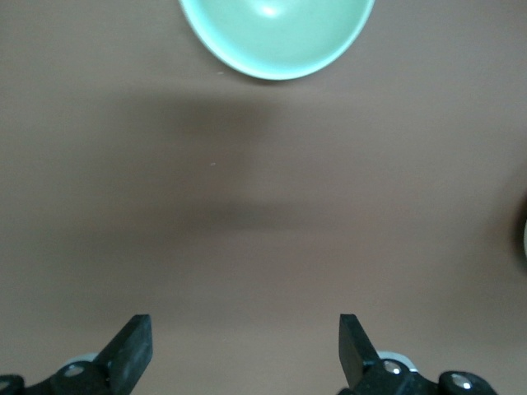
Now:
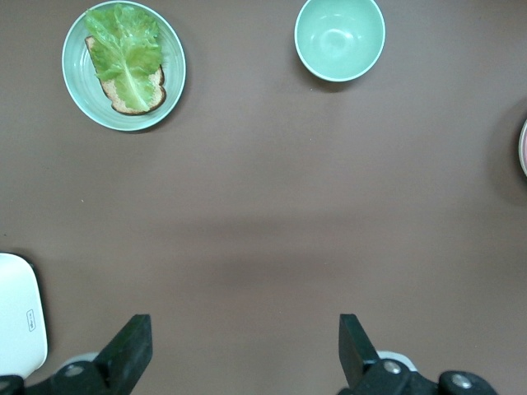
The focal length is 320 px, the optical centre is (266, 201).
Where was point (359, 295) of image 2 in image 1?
[266, 379]
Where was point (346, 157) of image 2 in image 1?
[269, 201]
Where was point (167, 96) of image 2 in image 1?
out of view
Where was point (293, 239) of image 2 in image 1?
[174, 310]
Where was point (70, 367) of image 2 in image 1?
on the gripper
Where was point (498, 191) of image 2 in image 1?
[478, 266]
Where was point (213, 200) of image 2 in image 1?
[34, 247]
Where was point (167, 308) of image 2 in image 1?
out of view
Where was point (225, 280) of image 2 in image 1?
[64, 357]
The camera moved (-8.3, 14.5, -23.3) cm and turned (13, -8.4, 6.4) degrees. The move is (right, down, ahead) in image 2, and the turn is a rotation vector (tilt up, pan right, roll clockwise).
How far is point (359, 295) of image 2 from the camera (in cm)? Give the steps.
Same point in image 1: (266, 379)
Lens distortion: small
Corrected for the turn = (266, 379) rotated by (-13, 8.4, -6.4) degrees = (346, 490)
Shift in y = 490 − 295 = 195 px
Pixels from centre = 490 − 201 = 289 px
Depth = (focal length × move down − pixels from centre × move ahead) / shift = (320 × 14.5 − 289 × (-23.3)) / 195 = (4640 − (-6733.7)) / 195 = 11373.7 / 195 = 58.3 cm
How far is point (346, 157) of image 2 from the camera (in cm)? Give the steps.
Same point in image 1: (269, 201)
Lens distortion: small
Corrected for the turn = (269, 201) rotated by (-13, 8.4, -6.4) degrees = (321, 272)
Shift in y = 272 − 157 = 115 px
Pixels from centre = 272 − 201 = 71 px
Depth = (focal length × move down − pixels from centre × move ahead) / shift = (320 × 14.5 − 71 × (-23.3)) / 115 = (4640 − (-1654.3)) / 115 = 6294.3 / 115 = 54.7 cm
